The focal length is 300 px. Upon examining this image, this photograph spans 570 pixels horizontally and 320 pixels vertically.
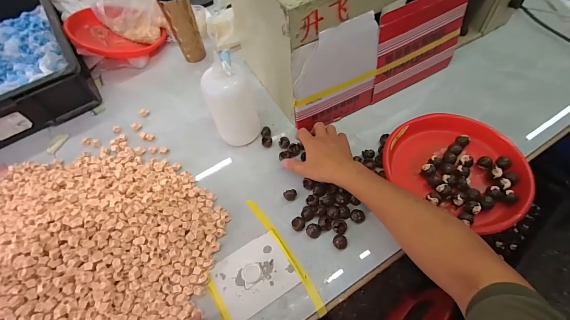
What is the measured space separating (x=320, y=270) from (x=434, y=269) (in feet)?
0.582

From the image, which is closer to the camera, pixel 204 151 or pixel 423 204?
pixel 423 204

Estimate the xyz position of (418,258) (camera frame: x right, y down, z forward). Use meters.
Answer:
(0.193, 0.143, 0.433)

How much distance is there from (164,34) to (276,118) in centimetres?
46.1

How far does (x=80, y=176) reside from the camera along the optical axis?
0.614 metres

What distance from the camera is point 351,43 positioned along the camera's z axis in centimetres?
67.7

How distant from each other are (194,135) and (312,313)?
45.2 cm

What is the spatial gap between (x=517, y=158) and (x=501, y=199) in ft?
0.298

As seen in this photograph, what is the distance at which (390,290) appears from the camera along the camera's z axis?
3.825 feet

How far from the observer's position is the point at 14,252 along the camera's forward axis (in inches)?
18.85

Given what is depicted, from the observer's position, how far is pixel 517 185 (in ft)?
1.751

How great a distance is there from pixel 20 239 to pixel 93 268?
128 mm

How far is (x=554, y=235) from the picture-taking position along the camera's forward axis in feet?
3.606

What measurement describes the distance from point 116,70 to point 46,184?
38.6cm

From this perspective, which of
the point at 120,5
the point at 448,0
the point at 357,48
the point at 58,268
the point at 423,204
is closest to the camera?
the point at 423,204

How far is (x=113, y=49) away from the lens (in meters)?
0.815

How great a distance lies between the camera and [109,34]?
0.847m

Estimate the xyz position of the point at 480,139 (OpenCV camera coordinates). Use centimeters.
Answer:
(38.5, -4.1, 59.1)

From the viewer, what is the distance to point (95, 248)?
504 millimetres

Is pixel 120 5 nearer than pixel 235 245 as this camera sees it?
No

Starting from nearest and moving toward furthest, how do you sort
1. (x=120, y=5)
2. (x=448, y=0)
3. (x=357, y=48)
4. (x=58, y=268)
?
(x=58, y=268) → (x=448, y=0) → (x=357, y=48) → (x=120, y=5)

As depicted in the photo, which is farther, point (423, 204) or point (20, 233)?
point (20, 233)

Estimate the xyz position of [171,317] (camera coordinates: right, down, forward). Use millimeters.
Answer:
(-181, 252, 470)
